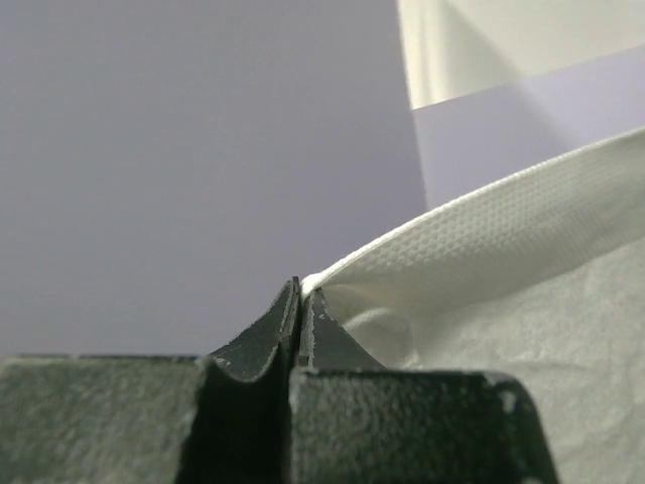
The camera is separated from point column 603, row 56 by 623mm.
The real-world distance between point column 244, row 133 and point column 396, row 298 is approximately 513mm.
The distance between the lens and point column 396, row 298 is 190mm.
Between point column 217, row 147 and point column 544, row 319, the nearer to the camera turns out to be point column 544, row 319.
